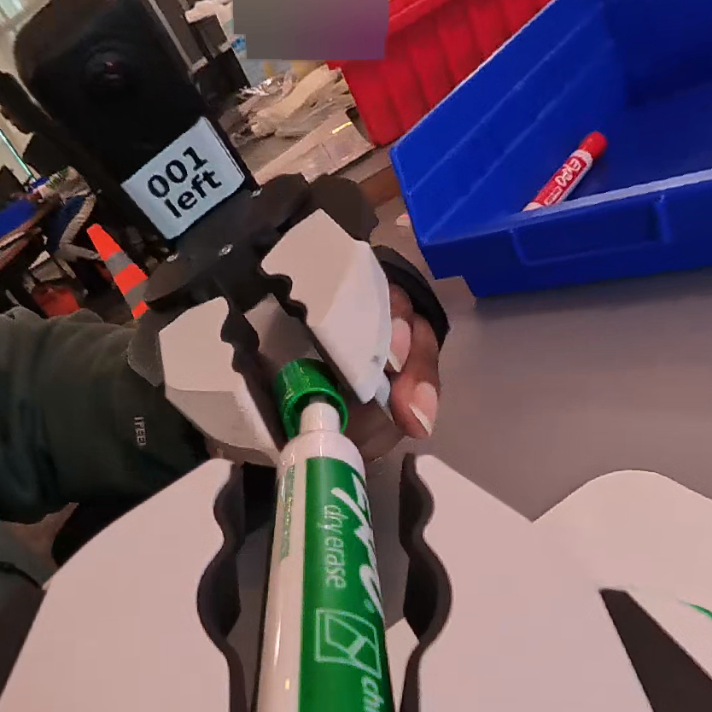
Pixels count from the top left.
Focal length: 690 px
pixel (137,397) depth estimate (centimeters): 38.1
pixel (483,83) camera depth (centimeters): 49.2
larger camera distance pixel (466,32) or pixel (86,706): pixel (466,32)
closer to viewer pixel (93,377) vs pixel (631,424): pixel (631,424)
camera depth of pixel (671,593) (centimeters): 20.9
